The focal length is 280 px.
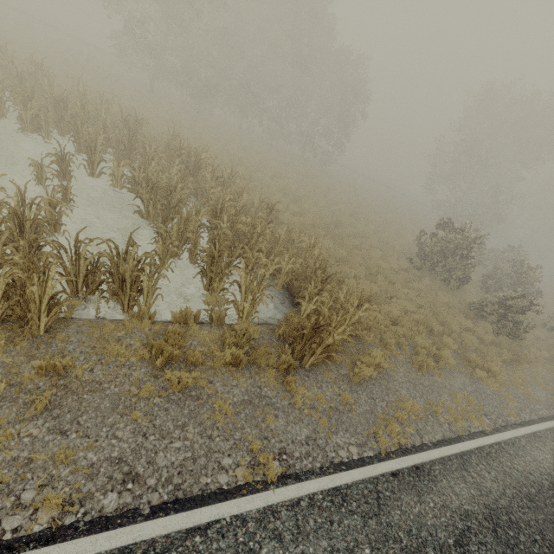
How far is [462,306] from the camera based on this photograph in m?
15.3

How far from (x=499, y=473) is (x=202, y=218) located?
397 inches

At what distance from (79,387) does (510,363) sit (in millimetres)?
15461

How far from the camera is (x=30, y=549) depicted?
2789 mm

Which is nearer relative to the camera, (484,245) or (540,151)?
(484,245)

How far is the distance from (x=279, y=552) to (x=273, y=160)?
27112mm

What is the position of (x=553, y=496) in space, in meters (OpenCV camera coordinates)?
(6.33, 5.02, 6.34)

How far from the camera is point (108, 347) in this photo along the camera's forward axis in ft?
16.2

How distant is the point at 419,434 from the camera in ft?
21.0

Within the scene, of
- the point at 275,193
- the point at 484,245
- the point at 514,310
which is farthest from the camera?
the point at 484,245

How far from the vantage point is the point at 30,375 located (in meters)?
4.03

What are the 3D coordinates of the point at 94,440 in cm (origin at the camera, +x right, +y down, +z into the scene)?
(-251, 225, 382)

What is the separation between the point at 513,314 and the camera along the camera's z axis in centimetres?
1320

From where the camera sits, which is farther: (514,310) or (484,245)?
(484,245)

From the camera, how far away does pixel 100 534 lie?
3057 millimetres

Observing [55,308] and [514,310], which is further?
[514,310]

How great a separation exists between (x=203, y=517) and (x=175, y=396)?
1.79 metres

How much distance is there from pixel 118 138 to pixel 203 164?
11.5ft

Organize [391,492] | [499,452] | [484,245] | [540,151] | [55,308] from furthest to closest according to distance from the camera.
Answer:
[540,151] → [484,245] → [499,452] → [391,492] → [55,308]

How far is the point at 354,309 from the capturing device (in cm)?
739

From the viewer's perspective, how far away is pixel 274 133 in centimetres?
3136
